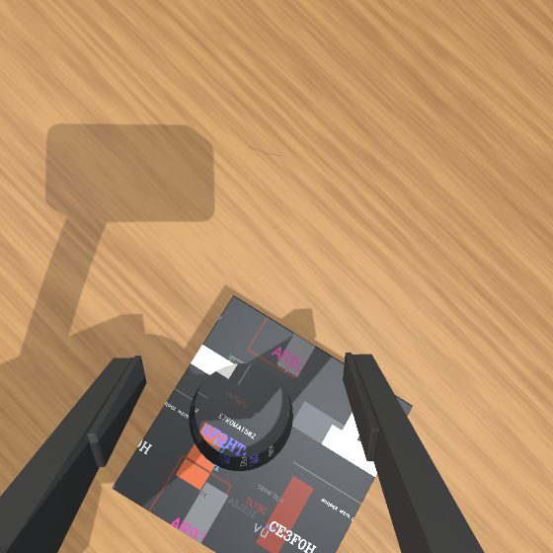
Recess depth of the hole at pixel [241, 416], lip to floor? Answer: about 1.3 centimeters
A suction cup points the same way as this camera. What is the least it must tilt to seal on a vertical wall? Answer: about 83 degrees
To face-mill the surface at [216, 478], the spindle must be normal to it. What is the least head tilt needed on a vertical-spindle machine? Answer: about 0 degrees
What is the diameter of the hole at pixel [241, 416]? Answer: about 4.3 centimeters
